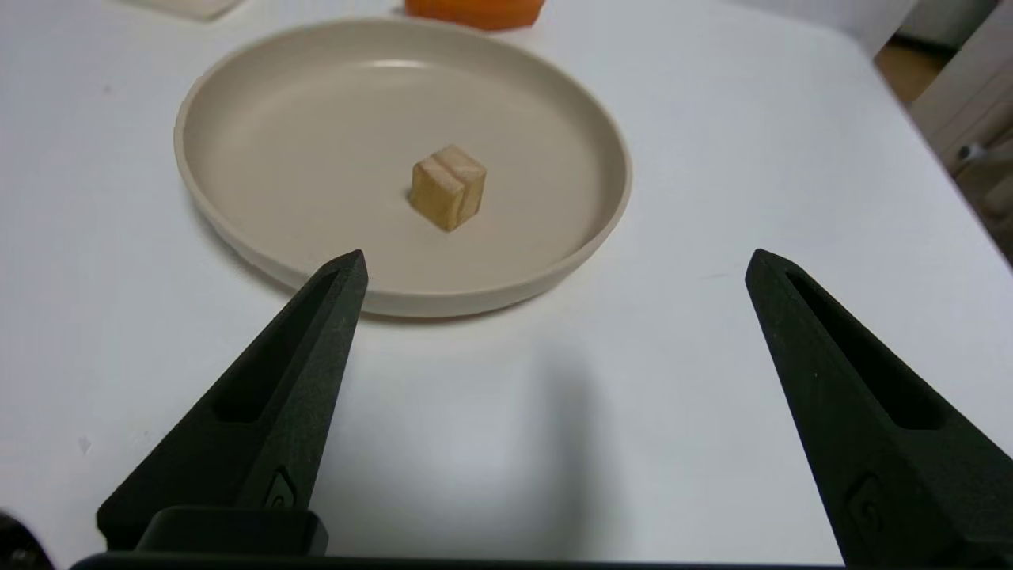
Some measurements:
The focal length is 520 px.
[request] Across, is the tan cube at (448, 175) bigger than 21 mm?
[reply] Yes
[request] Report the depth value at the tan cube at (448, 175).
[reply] The depth is 235 mm.
